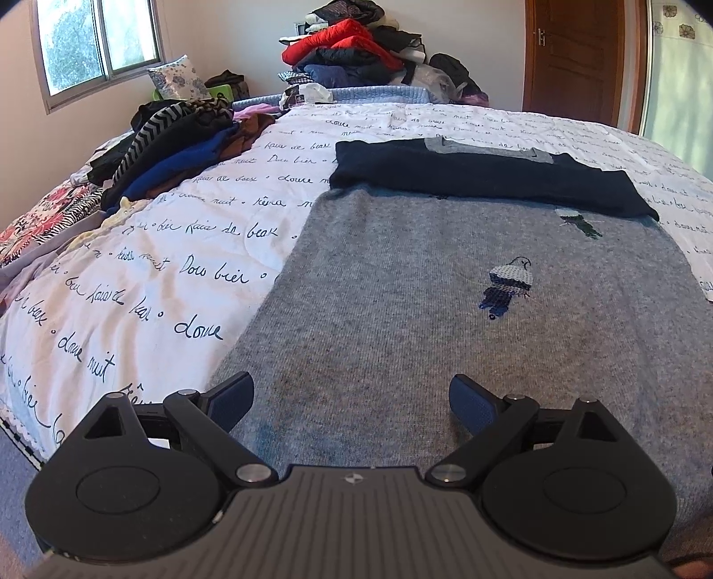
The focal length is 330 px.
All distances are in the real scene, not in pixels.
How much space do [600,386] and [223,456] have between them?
198 millimetres

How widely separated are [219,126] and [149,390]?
54.3 centimetres

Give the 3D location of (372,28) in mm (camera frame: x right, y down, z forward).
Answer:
(132, -1721, 1592)

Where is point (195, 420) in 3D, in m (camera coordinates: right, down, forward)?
(-0.043, 0.034, 0.081)

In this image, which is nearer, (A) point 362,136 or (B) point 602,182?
(B) point 602,182

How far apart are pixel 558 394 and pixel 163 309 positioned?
0.939ft

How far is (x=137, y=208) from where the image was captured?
1.473 feet

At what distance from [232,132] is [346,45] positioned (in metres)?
1.446

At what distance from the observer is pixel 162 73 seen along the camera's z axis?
1.594m

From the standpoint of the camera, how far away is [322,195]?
34.8 centimetres

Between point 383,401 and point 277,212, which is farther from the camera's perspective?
point 277,212

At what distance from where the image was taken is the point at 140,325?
0.745 feet

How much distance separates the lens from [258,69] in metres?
2.264

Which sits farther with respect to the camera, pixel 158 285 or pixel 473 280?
pixel 158 285

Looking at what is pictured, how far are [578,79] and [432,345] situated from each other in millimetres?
2920

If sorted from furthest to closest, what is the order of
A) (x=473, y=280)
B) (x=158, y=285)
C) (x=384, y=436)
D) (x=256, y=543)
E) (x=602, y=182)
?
(x=602, y=182)
(x=158, y=285)
(x=473, y=280)
(x=384, y=436)
(x=256, y=543)

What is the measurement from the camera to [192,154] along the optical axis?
18.81 inches

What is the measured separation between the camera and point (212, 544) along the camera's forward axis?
38mm

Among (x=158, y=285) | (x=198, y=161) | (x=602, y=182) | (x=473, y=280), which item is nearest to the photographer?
(x=473, y=280)

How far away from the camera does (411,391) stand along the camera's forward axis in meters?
0.172

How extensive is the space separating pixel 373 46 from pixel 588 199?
1.844 metres

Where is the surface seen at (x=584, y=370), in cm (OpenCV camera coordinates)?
(14.2, 4.4, 16.3)

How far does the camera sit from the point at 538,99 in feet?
6.426
